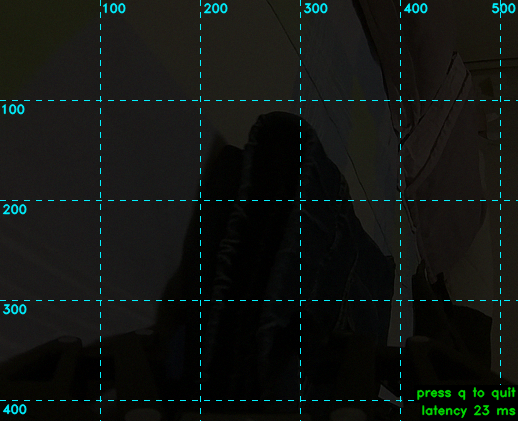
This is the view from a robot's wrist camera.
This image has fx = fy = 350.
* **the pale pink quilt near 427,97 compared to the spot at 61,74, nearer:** spot at 61,74
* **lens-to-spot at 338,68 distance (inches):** 15.9
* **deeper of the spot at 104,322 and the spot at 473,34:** spot at 473,34
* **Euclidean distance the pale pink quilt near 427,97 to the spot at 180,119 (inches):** 29.5
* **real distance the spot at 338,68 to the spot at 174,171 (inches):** 13.4
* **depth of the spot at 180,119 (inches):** 5.6
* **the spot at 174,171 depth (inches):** 5.4
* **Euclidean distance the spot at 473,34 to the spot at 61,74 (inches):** 100.5
